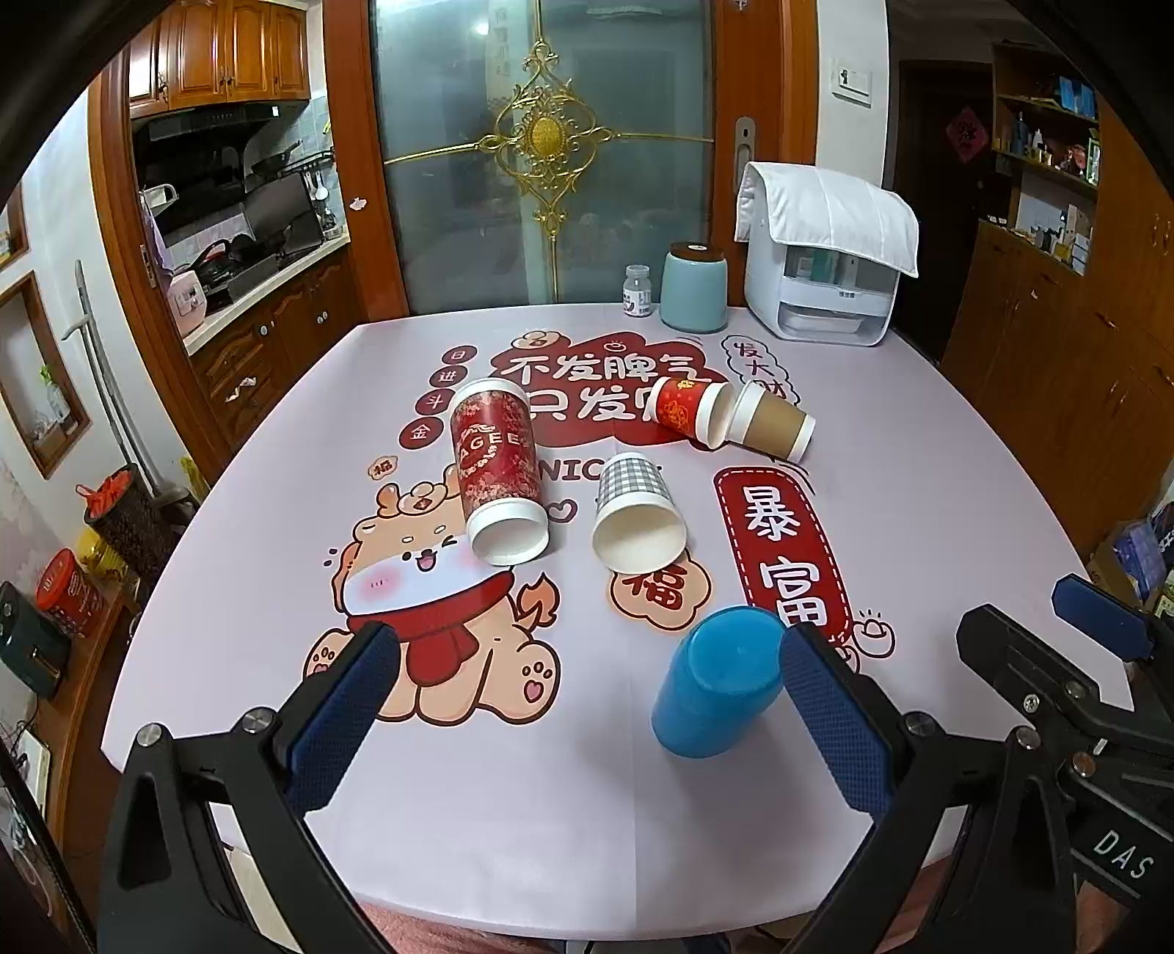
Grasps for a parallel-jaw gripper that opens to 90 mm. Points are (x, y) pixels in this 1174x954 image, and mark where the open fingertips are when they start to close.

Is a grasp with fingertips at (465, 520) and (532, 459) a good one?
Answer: No

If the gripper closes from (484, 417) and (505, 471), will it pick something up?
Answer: No

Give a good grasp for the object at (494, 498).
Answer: [[447, 471], [546, 455]]

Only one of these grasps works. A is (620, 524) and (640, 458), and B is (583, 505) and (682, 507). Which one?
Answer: B

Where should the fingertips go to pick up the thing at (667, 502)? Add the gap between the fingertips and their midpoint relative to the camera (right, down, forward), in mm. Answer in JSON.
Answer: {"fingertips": [[585, 502], [677, 500]], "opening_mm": 76, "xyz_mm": [38, 3, 365]}

